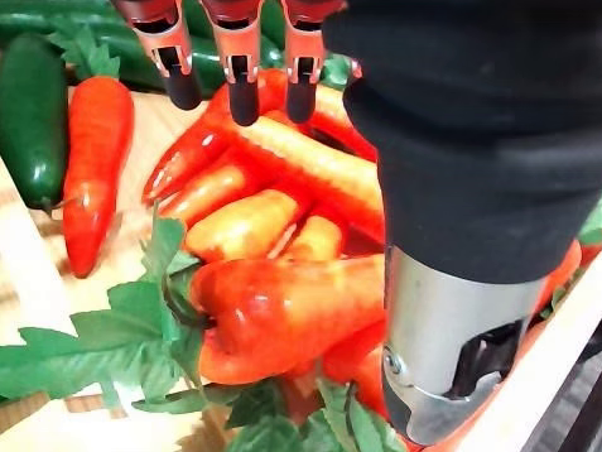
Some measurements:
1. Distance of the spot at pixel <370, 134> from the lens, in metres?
About 0.07 metres
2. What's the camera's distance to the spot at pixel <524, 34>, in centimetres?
About 4 centimetres
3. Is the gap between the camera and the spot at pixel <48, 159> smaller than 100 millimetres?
No
